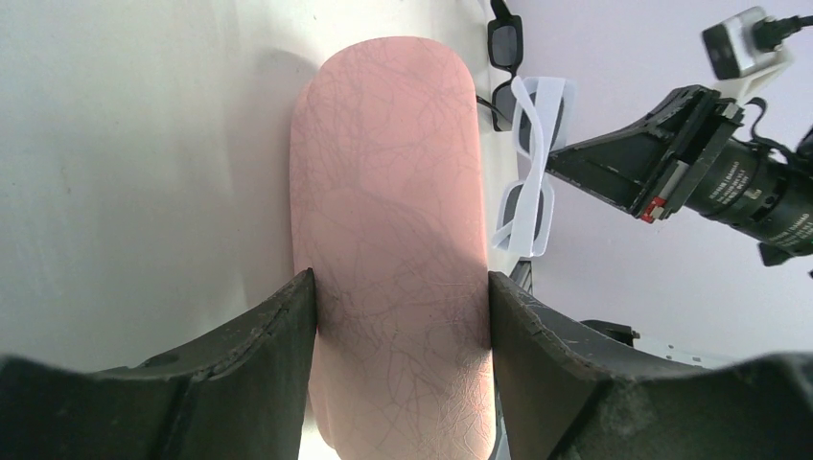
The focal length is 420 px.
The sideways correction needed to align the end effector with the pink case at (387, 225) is 0.5cm left.
